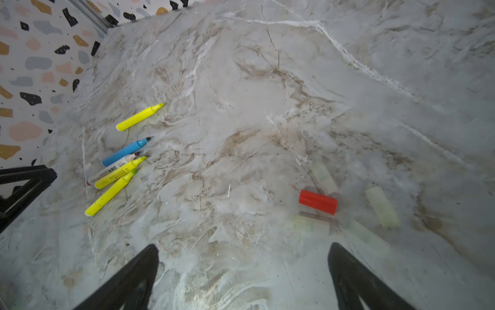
[request] If a vertical crop line were drawn between the yellow pen at <148, 111> and the red cap at <317, 201>, which side, left or right, should you keep to retain the yellow pen at <148, 111>?
[reply] left
[request] Suppose the red cap at <317, 201> leans over sideways onto the blue pen at <136, 145>. Which side of the red cap at <317, 201> should be propped, right or left, camera's view?
[reply] left
[request] Suppose the yellow pen at <148, 111> and the red cap at <317, 201> were shifted, keeping their distances from the camera, so it looked straight through both. Which would be in front, the red cap at <317, 201> or the yellow pen at <148, 111>?
[reply] the red cap
[request] If the two objects were actually the same size, which would look smaller in the image, the red cap at <317, 201> or the yellow pen at <148, 111>?
[reply] the yellow pen
